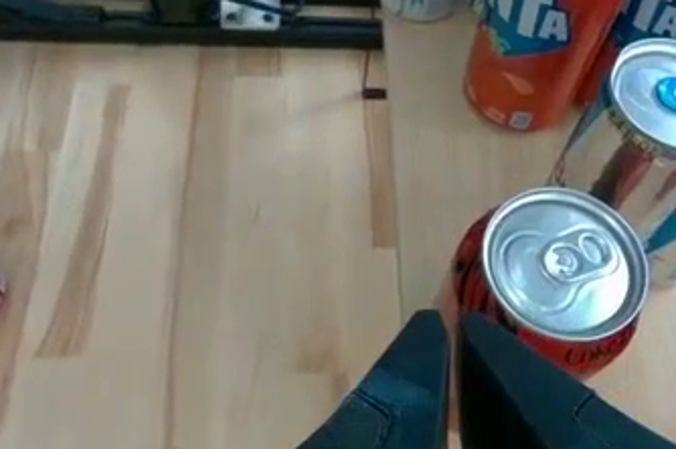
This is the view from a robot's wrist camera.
**If the lid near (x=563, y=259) were shoved to the left across the picture, would it head toward the middle or the edge?**
the middle

**If the image were mistakenly rotated a full 360 degrees, which side of centre would the lid land on, left or right?**
right

